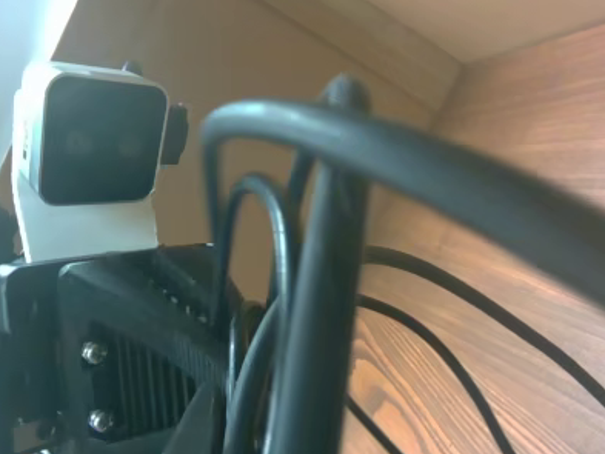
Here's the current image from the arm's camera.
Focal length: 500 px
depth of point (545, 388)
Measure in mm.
547mm
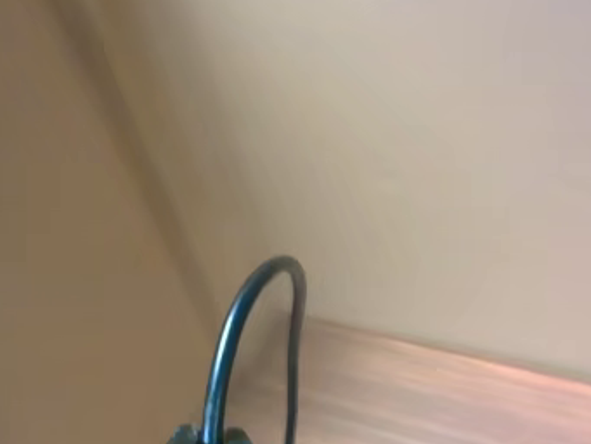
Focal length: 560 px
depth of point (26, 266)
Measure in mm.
439mm
